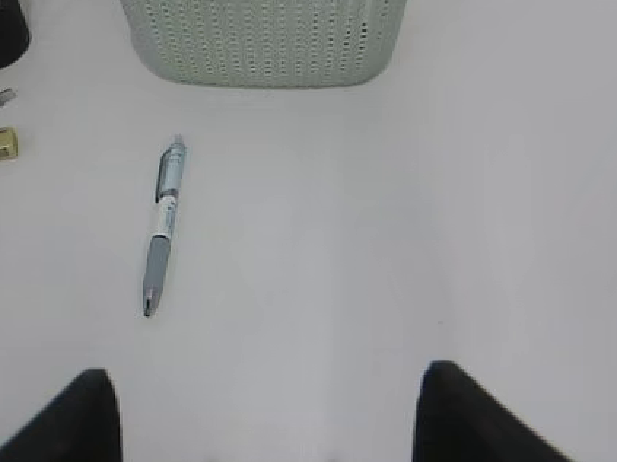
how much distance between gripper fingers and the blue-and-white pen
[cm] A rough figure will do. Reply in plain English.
Looks like 32 cm.
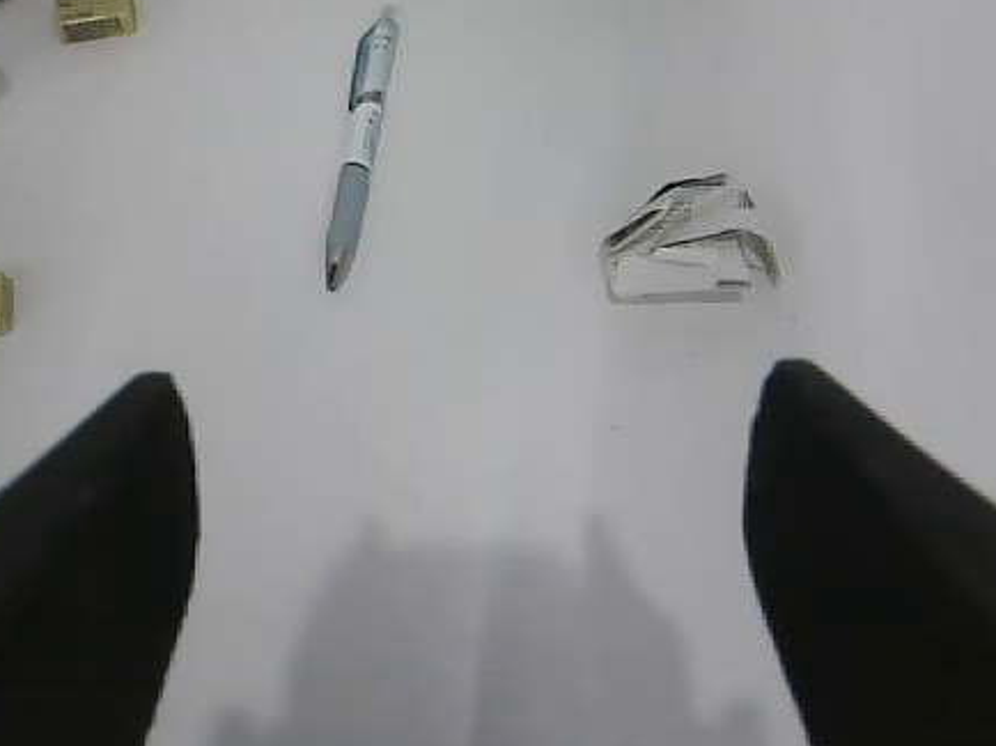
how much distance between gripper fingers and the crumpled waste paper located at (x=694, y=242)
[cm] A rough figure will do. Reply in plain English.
Looks like 29 cm.
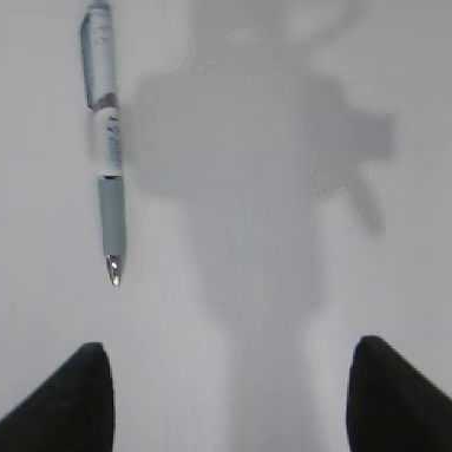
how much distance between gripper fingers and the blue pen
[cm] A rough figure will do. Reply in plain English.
Looks like 19 cm.
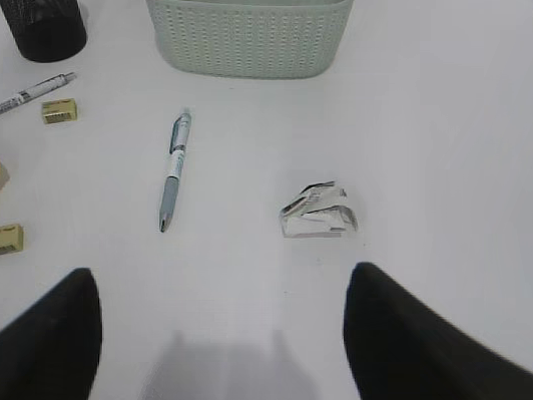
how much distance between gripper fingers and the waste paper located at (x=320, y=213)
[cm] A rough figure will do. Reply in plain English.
Looks like 29 cm.
